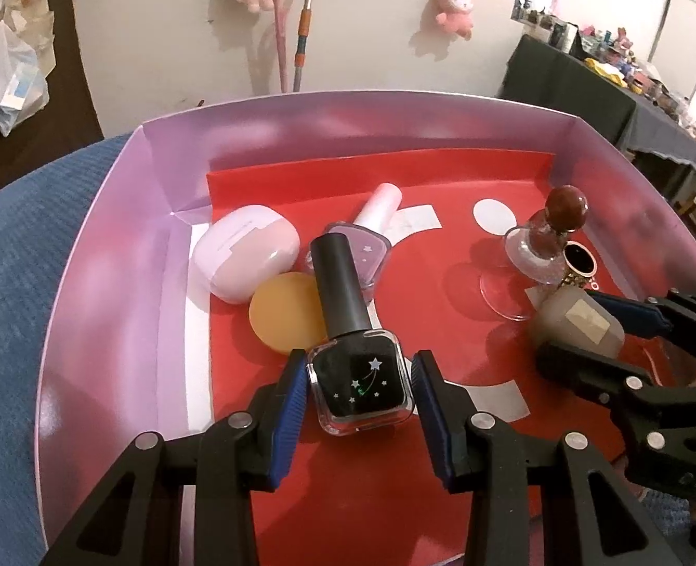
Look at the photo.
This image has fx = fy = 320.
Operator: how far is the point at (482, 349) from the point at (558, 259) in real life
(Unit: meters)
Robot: Just about 0.065 m.
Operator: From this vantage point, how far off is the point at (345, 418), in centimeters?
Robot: The depth is 10.1 cm.
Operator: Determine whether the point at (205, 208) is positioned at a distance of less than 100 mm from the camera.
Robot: no
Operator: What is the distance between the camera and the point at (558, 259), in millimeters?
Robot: I'd say 145 mm.
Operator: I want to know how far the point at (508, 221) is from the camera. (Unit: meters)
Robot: Around 0.194 m.
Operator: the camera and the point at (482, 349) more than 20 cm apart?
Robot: no
